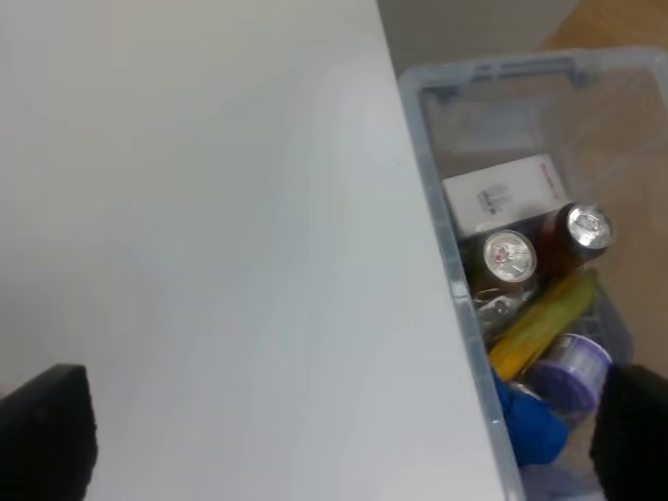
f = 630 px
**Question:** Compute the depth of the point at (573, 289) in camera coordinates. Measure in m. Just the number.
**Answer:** 0.75

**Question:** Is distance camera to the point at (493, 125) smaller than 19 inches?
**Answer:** No

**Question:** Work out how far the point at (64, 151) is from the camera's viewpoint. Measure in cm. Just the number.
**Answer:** 50

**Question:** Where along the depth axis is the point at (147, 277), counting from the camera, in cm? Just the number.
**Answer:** 48

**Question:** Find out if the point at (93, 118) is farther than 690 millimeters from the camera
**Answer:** No

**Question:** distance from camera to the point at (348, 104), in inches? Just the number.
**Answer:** 21

